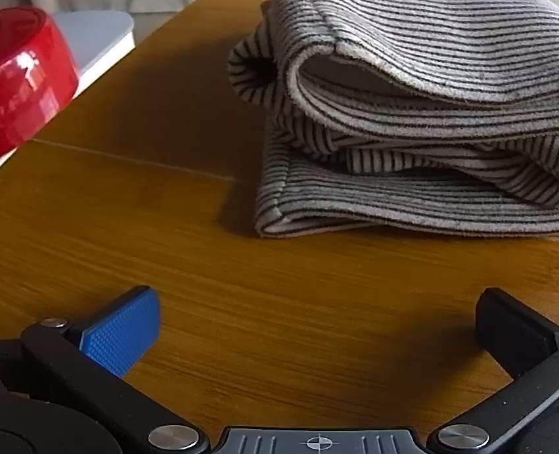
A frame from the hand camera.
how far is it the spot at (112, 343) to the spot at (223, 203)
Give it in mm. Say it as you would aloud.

Ninety-four millimetres

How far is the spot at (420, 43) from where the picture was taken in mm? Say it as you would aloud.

One hundred sixty-three millimetres

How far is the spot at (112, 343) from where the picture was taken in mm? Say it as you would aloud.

One hundred twelve millimetres

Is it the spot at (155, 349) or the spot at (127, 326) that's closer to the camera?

The spot at (127, 326)

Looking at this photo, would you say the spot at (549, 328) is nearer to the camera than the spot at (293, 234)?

Yes

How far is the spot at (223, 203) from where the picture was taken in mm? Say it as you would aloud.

One hundred ninety-six millimetres

